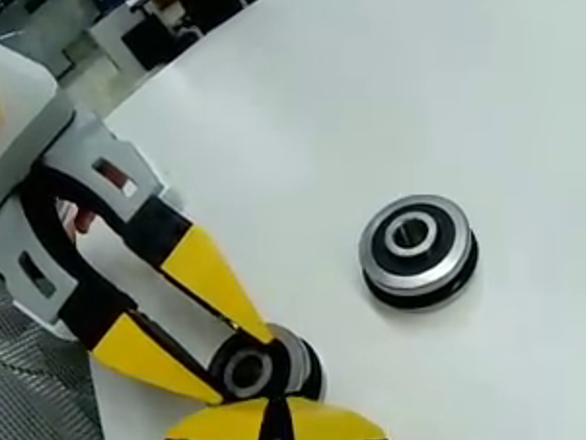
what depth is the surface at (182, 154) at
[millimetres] 320 millimetres
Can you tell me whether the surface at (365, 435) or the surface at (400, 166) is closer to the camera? the surface at (365, 435)
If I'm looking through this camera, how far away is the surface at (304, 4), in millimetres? 437 millimetres
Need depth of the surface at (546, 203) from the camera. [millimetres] 143 millimetres
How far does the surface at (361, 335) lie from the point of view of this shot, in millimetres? 148 millimetres
